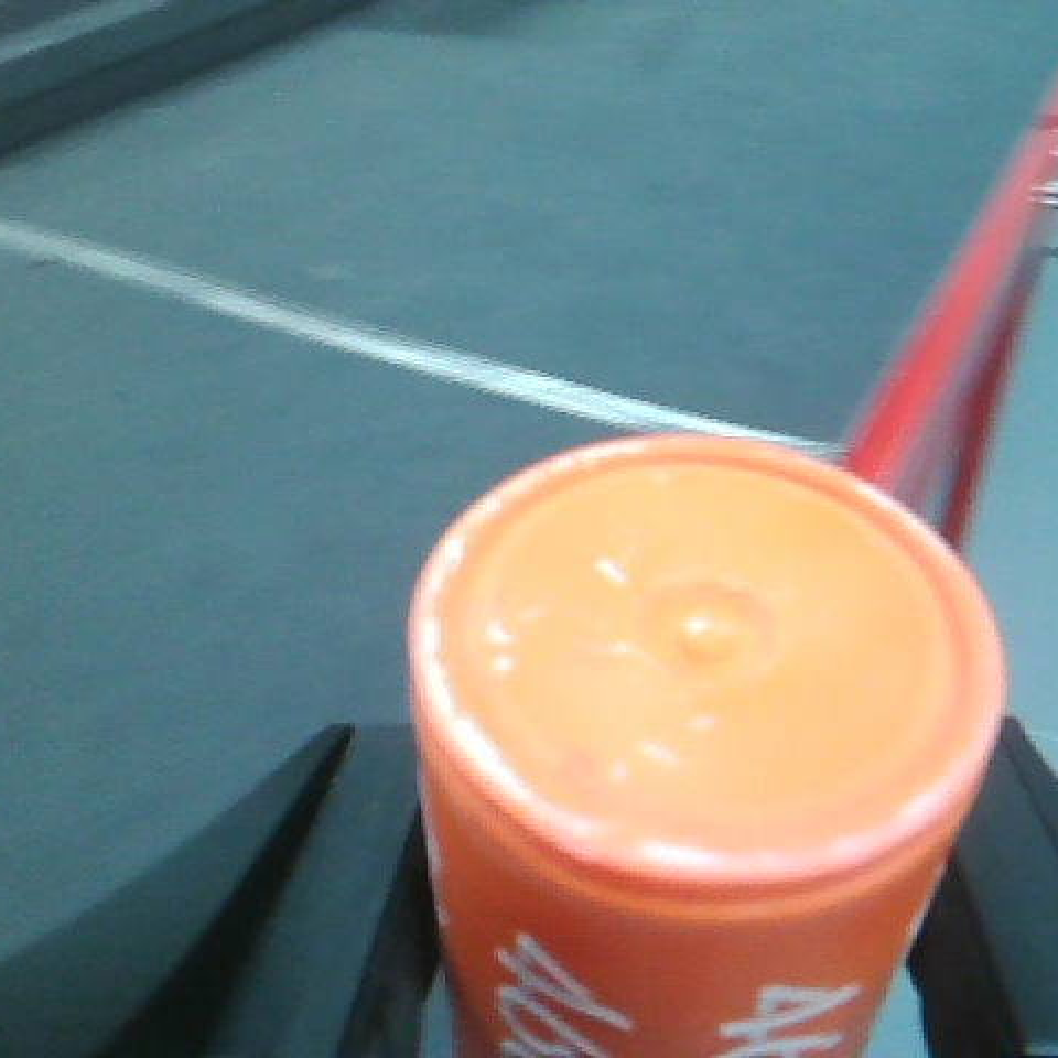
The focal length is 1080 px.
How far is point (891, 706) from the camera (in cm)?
8.8
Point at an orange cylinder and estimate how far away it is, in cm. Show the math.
Position in the image: (708, 662)
Edge pixels: (417, 746), (992, 746)
Size in pixels = 992 − 417 = 575 px
Real size ≈ 4.5 cm
Distance from the camera = focal length × real size / size in pixels = 1080 × 4.5 / 575 = 8.5 cm
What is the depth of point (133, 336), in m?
0.81
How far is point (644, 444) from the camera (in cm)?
11.2
